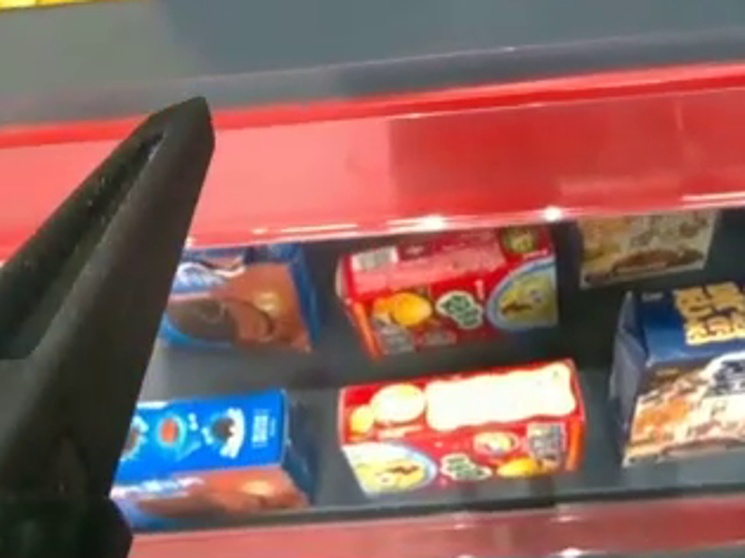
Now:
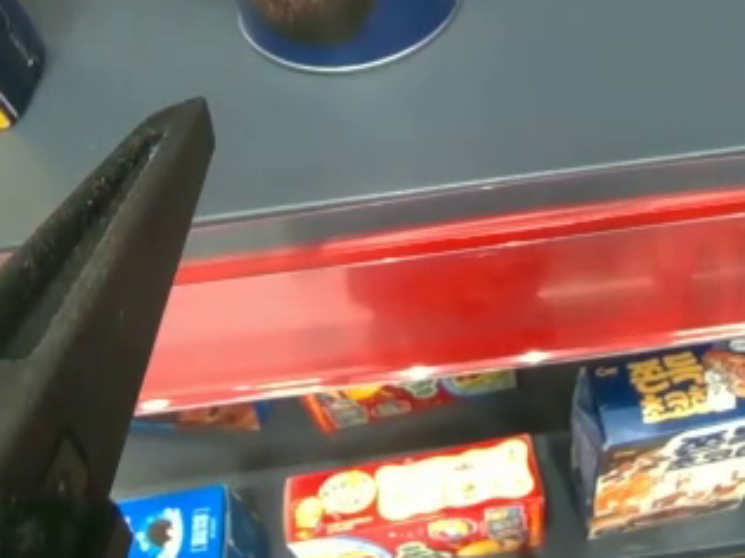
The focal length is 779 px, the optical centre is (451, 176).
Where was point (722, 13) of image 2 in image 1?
out of view
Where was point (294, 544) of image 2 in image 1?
[348, 447]
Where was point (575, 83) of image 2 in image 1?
out of view
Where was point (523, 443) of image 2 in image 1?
[566, 367]
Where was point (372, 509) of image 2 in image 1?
[421, 419]
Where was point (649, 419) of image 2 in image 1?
[691, 341]
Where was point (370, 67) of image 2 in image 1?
out of view
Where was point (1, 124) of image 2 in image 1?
out of view
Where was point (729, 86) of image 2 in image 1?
out of view
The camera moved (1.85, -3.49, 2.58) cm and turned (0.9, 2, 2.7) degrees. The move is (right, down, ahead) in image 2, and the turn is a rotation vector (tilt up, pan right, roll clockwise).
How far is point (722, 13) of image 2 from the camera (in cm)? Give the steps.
Match in image 1: out of view, so can't triangulate
Estimated depth ~ 21.8 cm
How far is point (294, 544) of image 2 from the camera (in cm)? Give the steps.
Match in image 1: (348, 447)
Lens distortion: small
With the camera's turn undone = (348, 447) rotated by (-0.9, -2, -2.7) degrees = (333, 467)
Parallax in y = 467 - 544 = -77 px
Pixels from centre = 467 - 176 = 291 px
Depth = (focal length * move down - pixels from centre * move ahead) / parallax = (779 * (-3.49) - 291 * 2.58) / (-77) = (-2718.71 - 750.78) / (-77) = -3469.49 / (-77) = 45.1 cm
